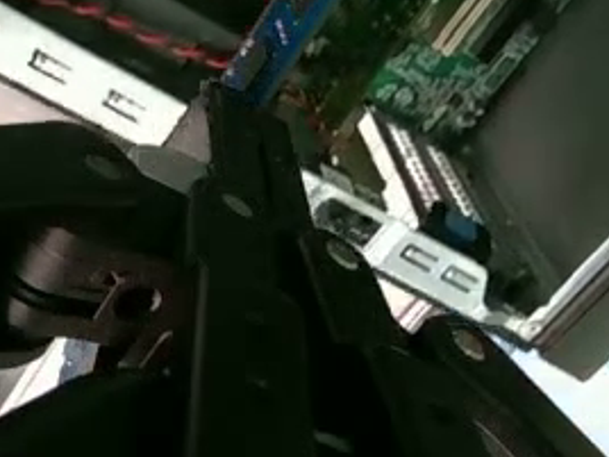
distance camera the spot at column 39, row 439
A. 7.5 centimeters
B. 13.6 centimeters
A.
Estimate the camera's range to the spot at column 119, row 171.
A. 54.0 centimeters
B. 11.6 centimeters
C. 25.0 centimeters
B.
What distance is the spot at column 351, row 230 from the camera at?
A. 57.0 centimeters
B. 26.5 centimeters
B.
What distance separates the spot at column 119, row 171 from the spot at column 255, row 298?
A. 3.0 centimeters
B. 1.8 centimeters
A.
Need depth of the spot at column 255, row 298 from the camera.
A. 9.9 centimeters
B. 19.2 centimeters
A.
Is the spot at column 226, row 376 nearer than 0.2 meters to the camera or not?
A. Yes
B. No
A.
